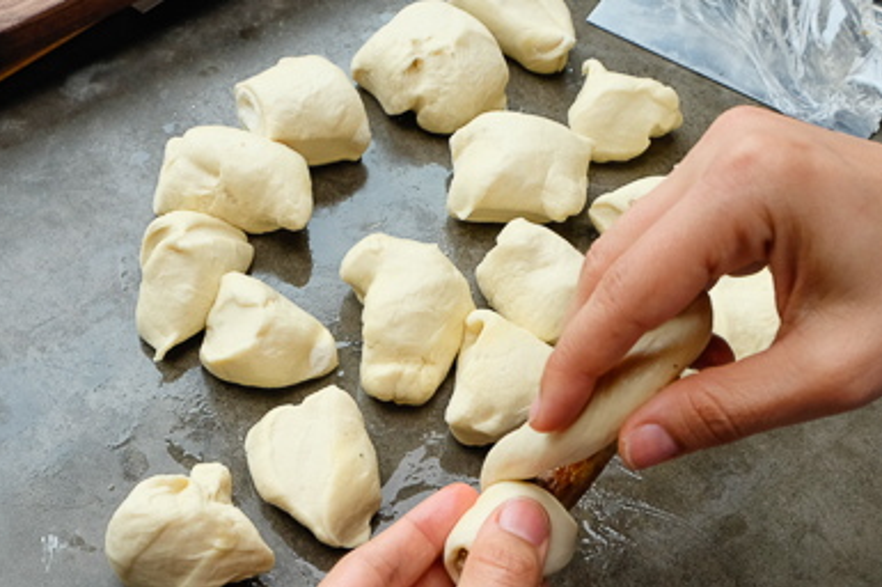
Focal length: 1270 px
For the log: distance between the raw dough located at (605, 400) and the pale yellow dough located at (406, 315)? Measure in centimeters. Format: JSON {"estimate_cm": 13.2}
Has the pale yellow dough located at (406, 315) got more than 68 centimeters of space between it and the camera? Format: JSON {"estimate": false}
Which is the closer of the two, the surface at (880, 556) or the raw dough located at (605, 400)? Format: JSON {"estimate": "raw dough located at (605, 400)"}
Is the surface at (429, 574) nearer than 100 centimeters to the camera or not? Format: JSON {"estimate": true}
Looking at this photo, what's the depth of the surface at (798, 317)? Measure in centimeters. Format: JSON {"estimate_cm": 40.1}
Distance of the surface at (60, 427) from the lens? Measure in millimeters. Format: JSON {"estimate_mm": 510}
